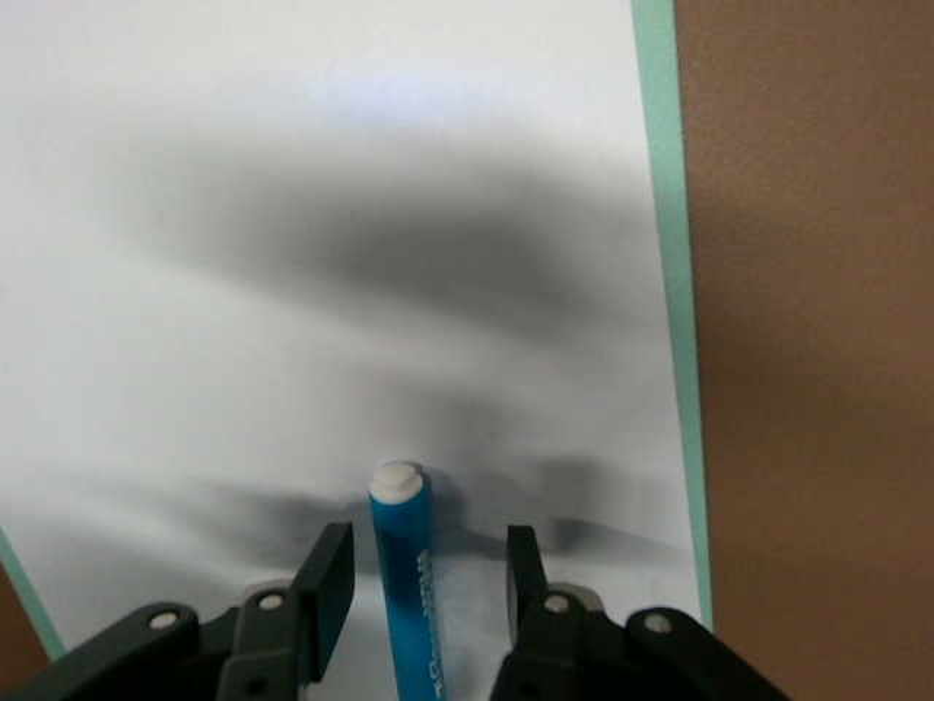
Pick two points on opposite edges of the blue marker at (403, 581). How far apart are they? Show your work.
True size: about 1.4 cm
Endpoints: (382, 583), (432, 579)
Size in pixels = sqrt((432 - 382)^2 + (583 - 579)^2) = 50 px
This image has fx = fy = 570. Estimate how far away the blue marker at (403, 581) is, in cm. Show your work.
Distance = focal length * true size / size in pixels = 570 * 1.4 / 50 = 16.0 cm
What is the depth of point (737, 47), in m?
0.13
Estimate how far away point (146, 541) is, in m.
0.17
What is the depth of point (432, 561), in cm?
17.5
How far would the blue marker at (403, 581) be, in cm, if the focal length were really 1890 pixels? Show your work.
Distance = focal length * true size / size in pixels = 1890 * 1.4 / 50 = 52.9 cm
